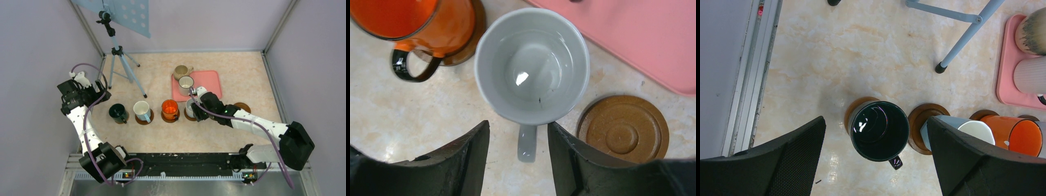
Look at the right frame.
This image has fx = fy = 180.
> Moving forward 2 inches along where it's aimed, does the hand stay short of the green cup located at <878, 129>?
yes
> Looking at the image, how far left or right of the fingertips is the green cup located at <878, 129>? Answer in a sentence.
Relative to the jaws, the side-to-side position of the green cup located at <878, 129> is 0.2 inches right.
